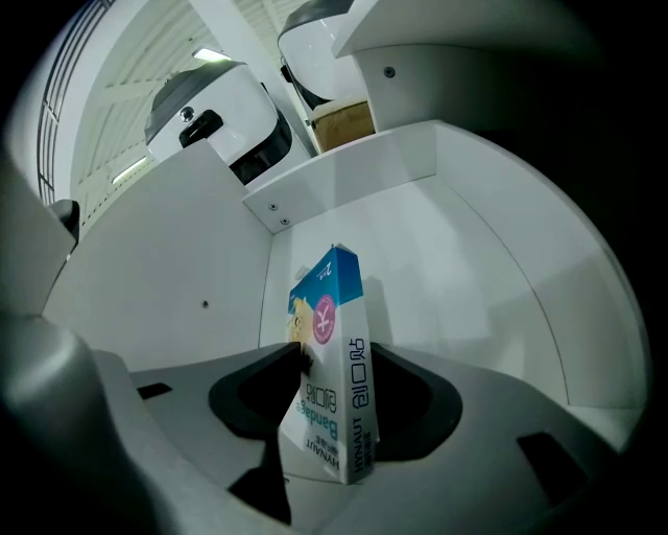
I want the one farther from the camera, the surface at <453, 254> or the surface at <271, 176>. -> the surface at <271, 176>
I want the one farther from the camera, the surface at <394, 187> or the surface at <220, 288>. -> the surface at <394, 187>
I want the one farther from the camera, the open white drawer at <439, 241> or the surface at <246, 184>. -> the surface at <246, 184>
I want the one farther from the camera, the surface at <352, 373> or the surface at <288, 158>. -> the surface at <288, 158>
